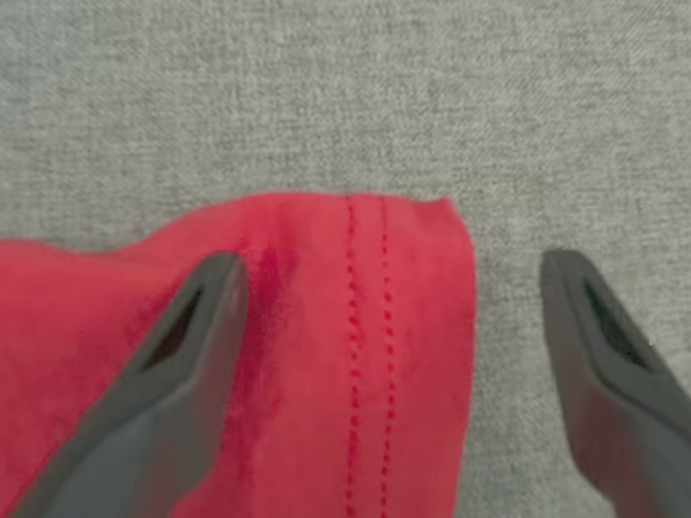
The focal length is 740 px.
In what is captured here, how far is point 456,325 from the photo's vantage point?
0.384ft

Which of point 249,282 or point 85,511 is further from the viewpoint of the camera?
point 249,282

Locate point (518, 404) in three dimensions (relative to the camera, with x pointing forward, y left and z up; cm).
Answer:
(12.4, -2.9, -2.4)

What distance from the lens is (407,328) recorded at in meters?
0.114

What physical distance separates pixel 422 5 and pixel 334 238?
0.051 metres

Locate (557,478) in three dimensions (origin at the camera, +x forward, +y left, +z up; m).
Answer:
(0.123, -0.035, -0.036)

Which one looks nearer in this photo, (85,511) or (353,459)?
(85,511)

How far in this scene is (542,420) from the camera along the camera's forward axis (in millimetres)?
124

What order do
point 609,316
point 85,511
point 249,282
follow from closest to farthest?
point 85,511 → point 609,316 → point 249,282

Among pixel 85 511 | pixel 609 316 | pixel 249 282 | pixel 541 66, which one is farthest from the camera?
pixel 541 66

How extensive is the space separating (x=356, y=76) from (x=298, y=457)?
0.065 meters

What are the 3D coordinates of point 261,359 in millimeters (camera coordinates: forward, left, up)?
(114, 13, -15)

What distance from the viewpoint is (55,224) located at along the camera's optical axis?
0.120 meters

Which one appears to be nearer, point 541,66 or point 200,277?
point 200,277

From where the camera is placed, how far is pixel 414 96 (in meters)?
0.131

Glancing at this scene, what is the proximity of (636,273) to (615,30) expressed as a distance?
0.047 m

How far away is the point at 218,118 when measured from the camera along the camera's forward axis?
12.6cm

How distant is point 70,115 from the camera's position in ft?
0.403

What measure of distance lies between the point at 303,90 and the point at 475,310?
0.048 metres

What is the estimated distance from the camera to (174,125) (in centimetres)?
12.5

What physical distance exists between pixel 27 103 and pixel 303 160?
0.047m

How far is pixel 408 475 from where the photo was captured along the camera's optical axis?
0.114 m
